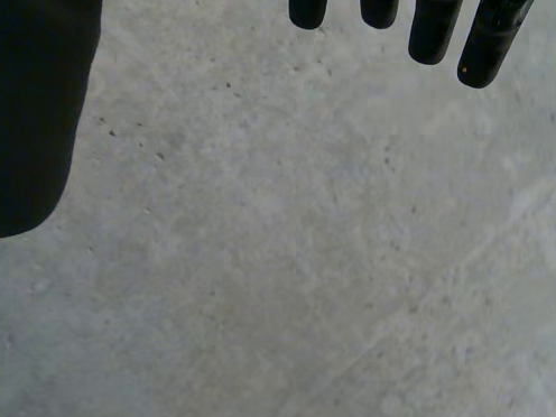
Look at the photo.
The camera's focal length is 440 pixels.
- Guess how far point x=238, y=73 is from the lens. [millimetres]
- About 653mm.
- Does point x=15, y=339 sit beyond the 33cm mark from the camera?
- Yes.
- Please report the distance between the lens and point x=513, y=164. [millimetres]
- About 782mm.
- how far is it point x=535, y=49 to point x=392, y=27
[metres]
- About 0.281m.
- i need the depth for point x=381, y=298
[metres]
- About 0.770m.
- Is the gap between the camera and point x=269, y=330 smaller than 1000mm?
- Yes.
